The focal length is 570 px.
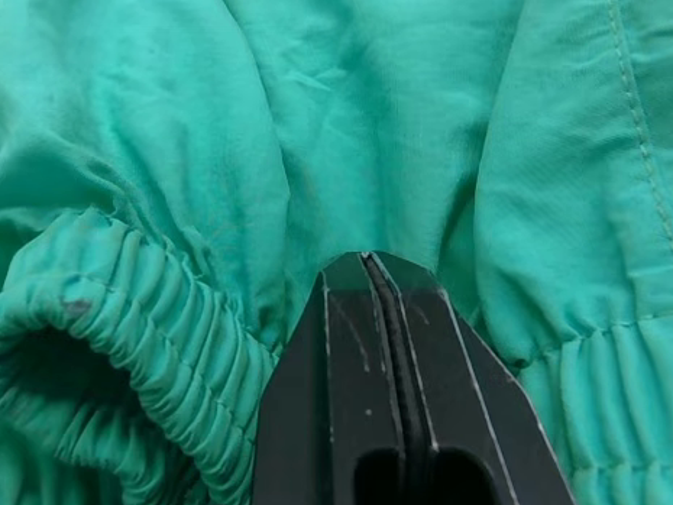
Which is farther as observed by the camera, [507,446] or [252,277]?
[252,277]

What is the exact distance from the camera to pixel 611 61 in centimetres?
9.2

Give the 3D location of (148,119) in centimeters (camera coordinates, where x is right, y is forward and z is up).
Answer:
(-3.2, 9.6, 2.3)

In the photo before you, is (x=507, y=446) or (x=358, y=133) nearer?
(x=507, y=446)

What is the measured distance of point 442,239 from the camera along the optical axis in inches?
3.83

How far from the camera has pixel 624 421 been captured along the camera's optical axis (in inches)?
2.82

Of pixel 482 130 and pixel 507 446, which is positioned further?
pixel 482 130

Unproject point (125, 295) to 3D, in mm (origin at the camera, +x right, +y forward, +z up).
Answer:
(-25, 67, -5)

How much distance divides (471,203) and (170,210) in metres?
0.050

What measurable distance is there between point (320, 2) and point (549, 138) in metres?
0.060

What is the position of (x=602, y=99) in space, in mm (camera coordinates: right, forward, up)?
(42, 91, 24)

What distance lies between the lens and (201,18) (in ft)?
0.364

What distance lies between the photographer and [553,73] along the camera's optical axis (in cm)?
9.5

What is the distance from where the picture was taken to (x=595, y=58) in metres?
0.093

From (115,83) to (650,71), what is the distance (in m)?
0.089

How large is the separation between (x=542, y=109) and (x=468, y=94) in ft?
0.047

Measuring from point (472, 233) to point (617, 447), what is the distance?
0.128 feet

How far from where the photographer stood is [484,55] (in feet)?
0.345

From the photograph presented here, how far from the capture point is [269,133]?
0.101 meters

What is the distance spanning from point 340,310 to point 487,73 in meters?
0.059

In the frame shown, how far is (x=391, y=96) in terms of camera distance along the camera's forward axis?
0.344 ft
